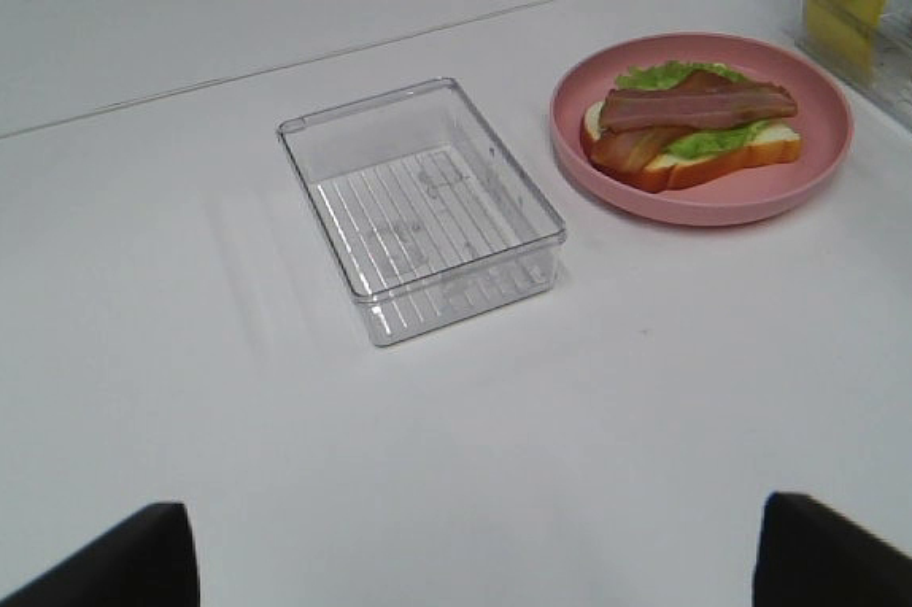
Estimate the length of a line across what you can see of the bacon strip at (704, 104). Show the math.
Real span ≈ 13.7 cm
Opposite edges: (601, 116), (789, 96)
Apparent span = √((789 - 601)² + (116 - 96)²) = 189 px
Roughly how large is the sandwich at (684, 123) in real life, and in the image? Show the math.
Real span ≈ 15.3 cm
Opposite edges: (580, 141), (797, 104)
Apparent span = √((797 - 580)² + (141 - 104)²) = 220 px
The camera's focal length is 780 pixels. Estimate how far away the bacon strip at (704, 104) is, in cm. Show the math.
Depth = focal length · real span / apparent span = 780 · 13.7 / 189 = 56.5 cm
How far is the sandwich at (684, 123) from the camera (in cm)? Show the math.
Depth = focal length · real span / apparent span = 780 · 15.3 / 220 = 54.2 cm
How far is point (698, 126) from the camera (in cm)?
54.7
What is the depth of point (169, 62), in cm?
69.8
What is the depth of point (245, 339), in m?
0.482
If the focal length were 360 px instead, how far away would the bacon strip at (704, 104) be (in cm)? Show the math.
Depth = focal length · real span / apparent span = 360 · 13.7 / 189 = 26.1 cm
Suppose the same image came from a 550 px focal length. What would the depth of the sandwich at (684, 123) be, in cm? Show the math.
Depth = focal length · real span / apparent span = 550 · 15.3 / 220 = 38.2 cm
